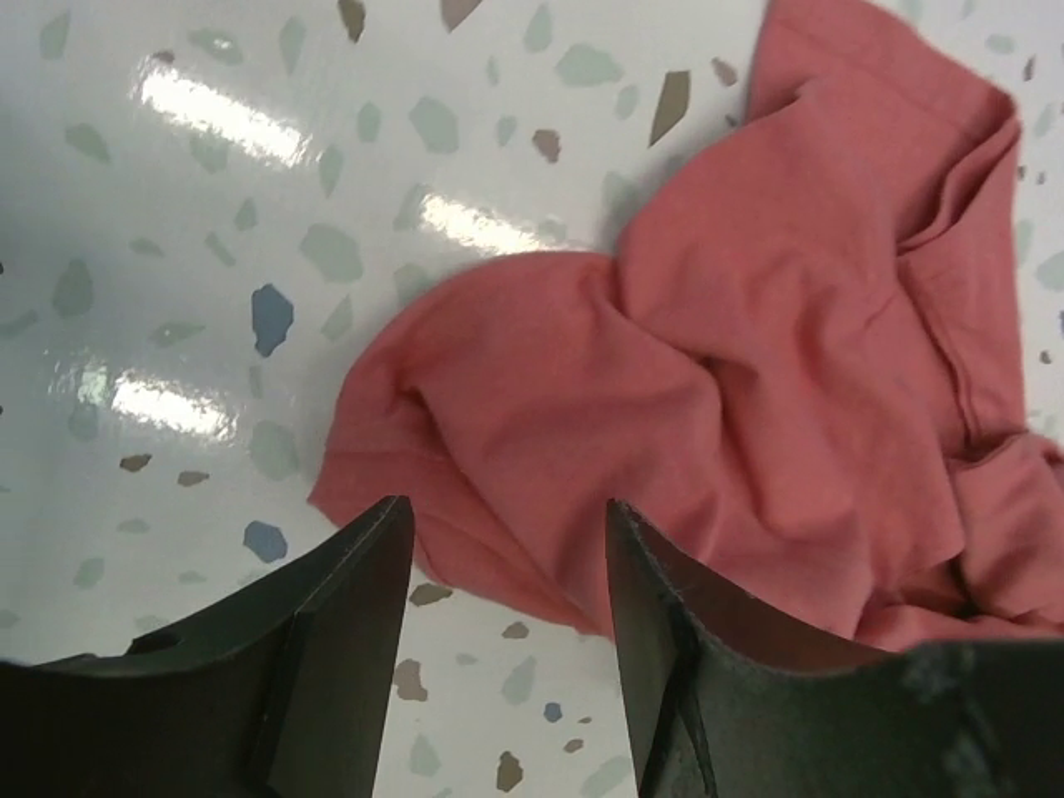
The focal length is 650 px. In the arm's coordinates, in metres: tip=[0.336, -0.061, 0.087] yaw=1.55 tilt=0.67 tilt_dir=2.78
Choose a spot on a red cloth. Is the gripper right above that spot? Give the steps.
Red cloth: pixel (522, 414)
Spot straight below the gripper: (466, 444)
Error right in the image: about 0.018 m
Error up in the image: about 0.008 m
Image right, in the arm's axes = (cos(yaw), sin(yaw)) = (cos(1.55), sin(1.55)) = (0.021, 1.000)
Image up, in the arm's axes = (-sin(yaw), cos(yaw)) = (-1.000, 0.021)
Move = error right * image right + error up * image up = 0.018 * (0.021, 1.000) + 0.008 * (-1.000, 0.021) = (-0.008, 0.018) m
Target = tip + move = (0.336, -0.061) + (-0.008, 0.018) = (0.328, -0.043) m
Distance to move = sqrt((-0.008)^2 + 0.018^2) = 0.01970 m
Lined up (within 0.02 m)? 0.01970 < 0.02, so yes
